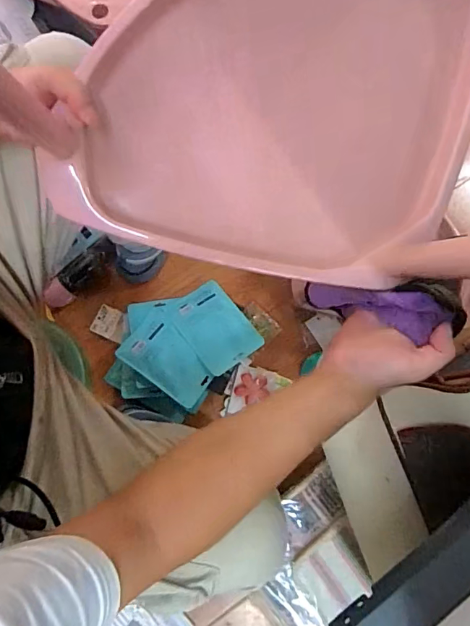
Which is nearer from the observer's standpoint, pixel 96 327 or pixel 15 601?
pixel 15 601

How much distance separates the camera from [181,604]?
1.348 ft

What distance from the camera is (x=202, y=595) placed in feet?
1.294

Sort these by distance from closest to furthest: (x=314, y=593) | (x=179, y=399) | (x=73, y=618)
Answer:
(x=73, y=618)
(x=314, y=593)
(x=179, y=399)

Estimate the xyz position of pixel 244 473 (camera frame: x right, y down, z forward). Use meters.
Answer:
(0.009, 0.144, 0.383)

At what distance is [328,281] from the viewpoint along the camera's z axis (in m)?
0.425

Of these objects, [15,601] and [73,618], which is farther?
[73,618]

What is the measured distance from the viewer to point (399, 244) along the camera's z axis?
0.414 metres

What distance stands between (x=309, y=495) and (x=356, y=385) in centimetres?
36.9

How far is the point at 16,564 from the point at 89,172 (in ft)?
1.075

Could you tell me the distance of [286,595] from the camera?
660mm

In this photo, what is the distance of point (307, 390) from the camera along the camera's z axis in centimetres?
42.0

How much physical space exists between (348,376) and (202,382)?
1.521ft

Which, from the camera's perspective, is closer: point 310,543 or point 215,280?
point 310,543

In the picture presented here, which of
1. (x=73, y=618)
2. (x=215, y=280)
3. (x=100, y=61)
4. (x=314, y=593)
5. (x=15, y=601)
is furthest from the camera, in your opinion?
(x=215, y=280)

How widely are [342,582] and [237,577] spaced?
31.2cm

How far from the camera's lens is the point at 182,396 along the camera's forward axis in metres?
0.825

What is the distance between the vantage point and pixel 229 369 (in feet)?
2.820

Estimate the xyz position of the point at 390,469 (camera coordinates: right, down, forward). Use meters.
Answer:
(0.247, 0.249, 0.685)

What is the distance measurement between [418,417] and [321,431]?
336 mm

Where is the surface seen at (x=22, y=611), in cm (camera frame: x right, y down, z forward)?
(-12.2, 17.1, 24.4)

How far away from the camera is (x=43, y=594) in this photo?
25.6 centimetres

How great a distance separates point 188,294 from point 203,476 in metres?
0.560
